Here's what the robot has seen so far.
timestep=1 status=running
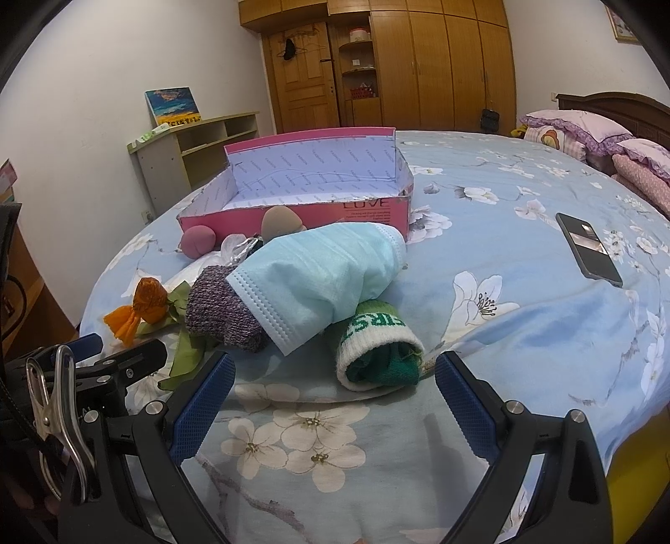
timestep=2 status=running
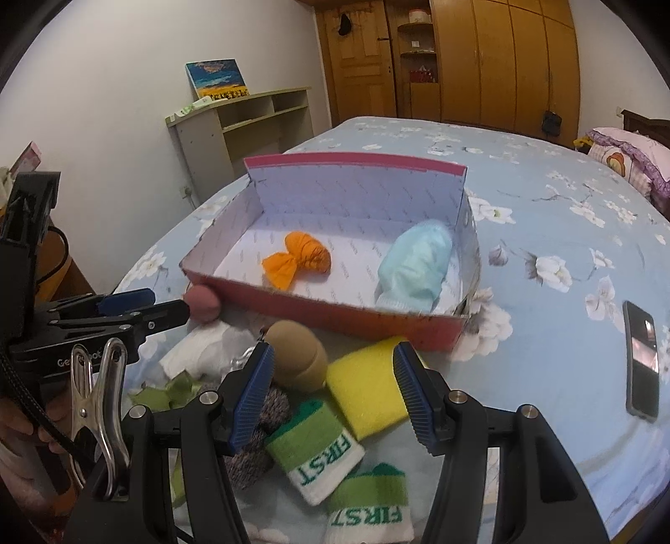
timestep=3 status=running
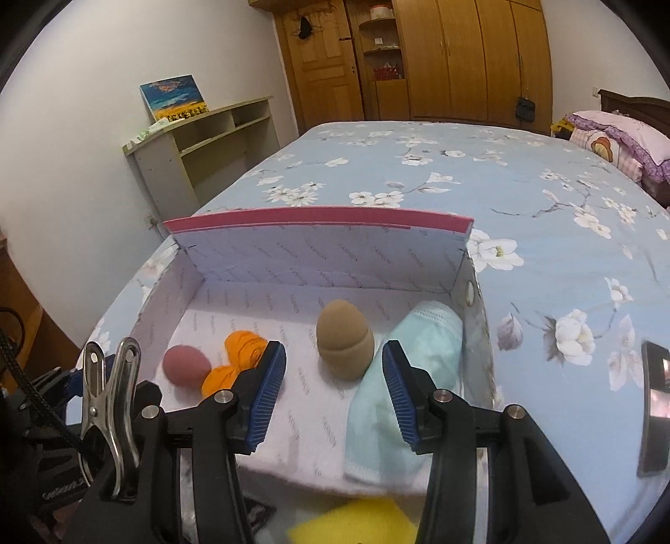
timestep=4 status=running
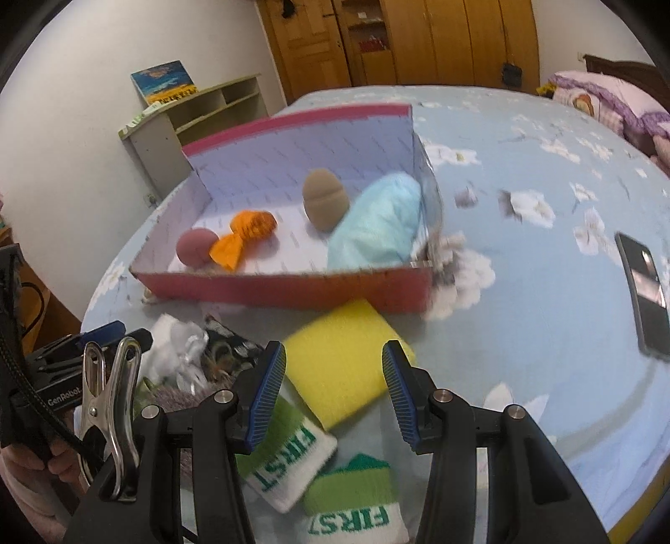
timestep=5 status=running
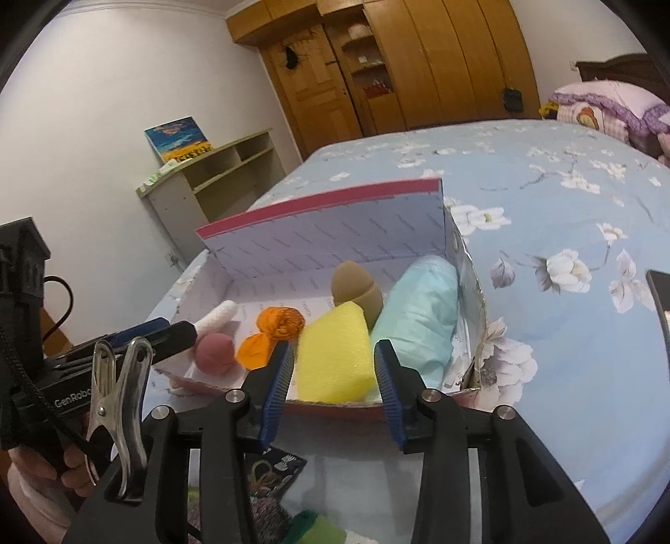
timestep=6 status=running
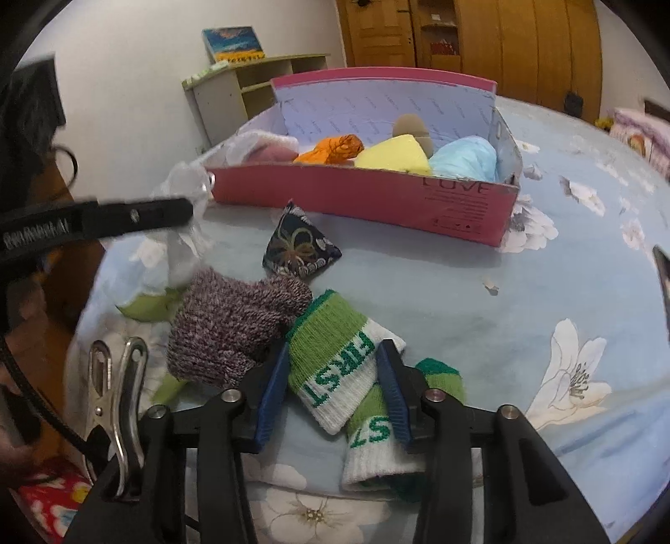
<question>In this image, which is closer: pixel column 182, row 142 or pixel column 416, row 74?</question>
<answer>pixel column 416, row 74</answer>
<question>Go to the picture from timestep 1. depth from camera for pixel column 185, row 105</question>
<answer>roughly 1356 mm</answer>
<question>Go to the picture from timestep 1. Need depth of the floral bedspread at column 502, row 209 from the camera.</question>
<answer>roughly 287 mm</answer>
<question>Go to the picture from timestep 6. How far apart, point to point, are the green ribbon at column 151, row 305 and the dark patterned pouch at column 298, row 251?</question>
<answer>roughly 134 mm</answer>
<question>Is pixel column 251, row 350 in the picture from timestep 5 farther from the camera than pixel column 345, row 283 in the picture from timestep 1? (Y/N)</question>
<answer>Y</answer>
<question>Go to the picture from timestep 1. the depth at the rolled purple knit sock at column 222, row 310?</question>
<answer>roughly 159 mm</answer>
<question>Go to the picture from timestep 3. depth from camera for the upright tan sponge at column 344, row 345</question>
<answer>roughly 163 mm</answer>
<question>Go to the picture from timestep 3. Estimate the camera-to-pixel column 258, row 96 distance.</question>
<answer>roughly 2038 mm</answer>
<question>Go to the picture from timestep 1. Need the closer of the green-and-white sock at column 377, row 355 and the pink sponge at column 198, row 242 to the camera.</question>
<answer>the green-and-white sock</answer>
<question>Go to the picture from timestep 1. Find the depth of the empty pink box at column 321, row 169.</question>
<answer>roughly 377 mm</answer>
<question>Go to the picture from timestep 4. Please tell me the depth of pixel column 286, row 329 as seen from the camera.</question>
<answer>roughly 185 mm</answer>
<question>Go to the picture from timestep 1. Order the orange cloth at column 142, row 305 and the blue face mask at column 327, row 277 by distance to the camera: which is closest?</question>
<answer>the blue face mask</answer>
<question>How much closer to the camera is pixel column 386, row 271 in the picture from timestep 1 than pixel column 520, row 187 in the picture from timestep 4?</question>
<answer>55 mm</answer>
